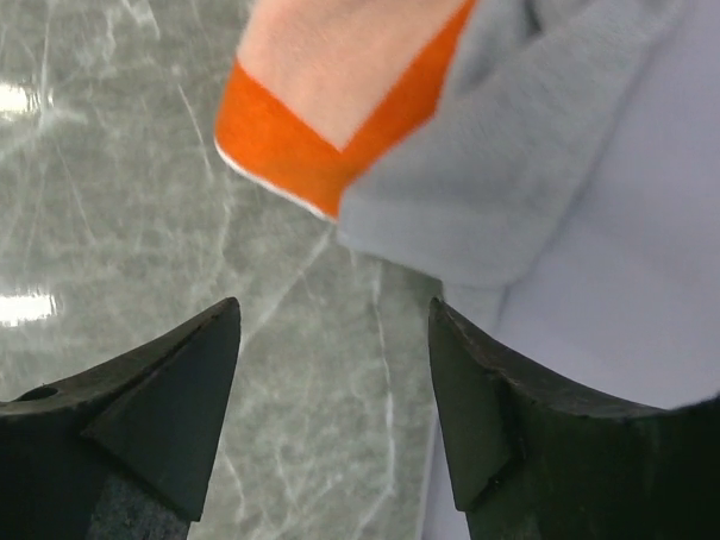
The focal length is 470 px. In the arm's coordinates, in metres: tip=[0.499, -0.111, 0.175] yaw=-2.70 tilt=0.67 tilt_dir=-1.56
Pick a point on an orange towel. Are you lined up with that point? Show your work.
Orange towel: pixel (345, 51)
Going straight down, the gripper lands at: (264, 216)
Error right in the image ≈ 0.037 m
Error up in the image ≈ 0.091 m
Image right, in the arm's axes = (cos(yaw), sin(yaw)) = (cos(-2.70), sin(-2.70)) = (-0.904, -0.427)
Image up, in the arm's axes = (-sin(yaw), cos(yaw)) = (0.427, -0.904)
Move = error right * image right + error up * image up = 0.037 * (-0.904, -0.427) + 0.091 * (0.427, -0.904) = (0.005, -0.098) m
Goal = tip + move = (0.499, -0.111) + (0.005, -0.098) = (0.504, -0.209) m
Distance to move = sqrt(0.005^2 + (-0.098)^2) = 0.098 m
Lined up (within 0.02 m)? 0.098 >= 0.02, so no
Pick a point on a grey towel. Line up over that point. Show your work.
Grey towel: pixel (464, 203)
Going straight down, the gripper lands at: (264, 216)
Error right in the image ≈ 0.106 m
Error up in the image ≈ 0.012 m
Image right, in the arm's axes = (cos(yaw), sin(yaw)) = (cos(-2.70), sin(-2.70)) = (-0.904, -0.427)
Image up, in the arm's axes = (-sin(yaw), cos(yaw)) = (0.427, -0.904)
Move = error right * image right + error up * image up = 0.106 * (-0.904, -0.427) + 0.012 * (0.427, -0.904) = (-0.091, -0.056) m
Goal = tip + move = (0.499, -0.111) + (-0.091, -0.056) = (0.408, -0.167) m
Distance to move = sqrt((-0.091)^2 + (-0.056)^2) = 0.107 m
Already lined up (within 0.02 m)? 0.107 >= 0.02, so no
